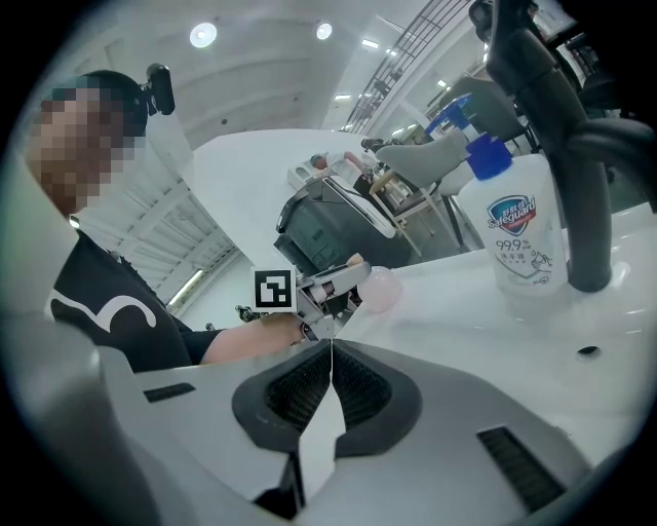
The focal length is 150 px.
1. Which is closer to where the photo was taken from, pixel (274, 274) or the point seen at (381, 292)? Answer in a sentence.
Between pixel (274, 274) and the point seen at (381, 292), the lens is nearest to pixel (274, 274).
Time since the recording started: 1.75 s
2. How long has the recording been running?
It has been running for 1.75 s.
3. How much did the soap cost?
Can't tell from the photo.
4. So how far away from us is pixel (292, 176) in this picture? Answer in a sentence.
The distance from the camera to pixel (292, 176) is 233.0 cm.
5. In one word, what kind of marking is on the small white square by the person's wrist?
Fiducial
6. Farther one, pixel (334, 258) or pixel (280, 196)? Answer in a sentence.
From the camera's viewpoint, the farther of pixel (334, 258) and pixel (280, 196) is pixel (280, 196).
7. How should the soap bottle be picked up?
Grip it around the body and keep it upright, without pressing the pump.
